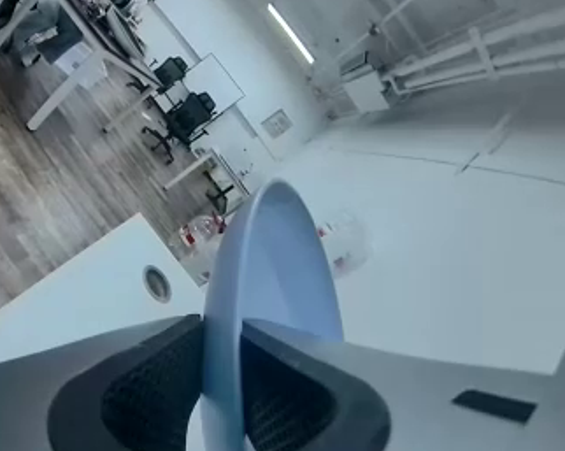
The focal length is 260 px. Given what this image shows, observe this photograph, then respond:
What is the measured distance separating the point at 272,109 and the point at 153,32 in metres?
3.057

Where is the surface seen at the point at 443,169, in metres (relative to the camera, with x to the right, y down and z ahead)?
(1.172, -0.370, 1.848)

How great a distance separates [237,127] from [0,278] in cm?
498.3

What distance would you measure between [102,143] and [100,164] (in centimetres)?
36.9

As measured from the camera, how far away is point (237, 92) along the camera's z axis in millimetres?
4876

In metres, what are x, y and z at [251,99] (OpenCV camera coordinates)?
(-0.538, -2.559, 4.993)

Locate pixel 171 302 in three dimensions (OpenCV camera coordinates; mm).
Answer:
(-174, 130, 398)

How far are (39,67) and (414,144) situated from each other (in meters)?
3.578

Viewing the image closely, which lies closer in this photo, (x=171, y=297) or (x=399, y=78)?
(x=171, y=297)

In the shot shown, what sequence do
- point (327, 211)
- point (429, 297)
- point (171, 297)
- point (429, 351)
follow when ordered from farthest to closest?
1. point (327, 211)
2. point (429, 297)
3. point (429, 351)
4. point (171, 297)

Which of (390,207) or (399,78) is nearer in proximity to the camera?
(390,207)

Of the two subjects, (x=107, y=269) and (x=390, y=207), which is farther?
(x=390, y=207)

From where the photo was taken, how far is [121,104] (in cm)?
303.7

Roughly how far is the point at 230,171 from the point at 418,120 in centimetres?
223.2

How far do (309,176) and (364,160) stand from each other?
2.939 ft

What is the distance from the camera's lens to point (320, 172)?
3497 mm

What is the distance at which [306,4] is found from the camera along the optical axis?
373.3cm

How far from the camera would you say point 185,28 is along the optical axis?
4.274 metres

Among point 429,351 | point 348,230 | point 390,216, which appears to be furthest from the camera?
point 390,216

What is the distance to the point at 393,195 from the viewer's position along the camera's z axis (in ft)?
6.557

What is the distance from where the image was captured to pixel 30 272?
31.02 inches

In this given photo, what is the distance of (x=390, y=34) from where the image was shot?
2830mm

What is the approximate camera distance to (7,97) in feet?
3.206
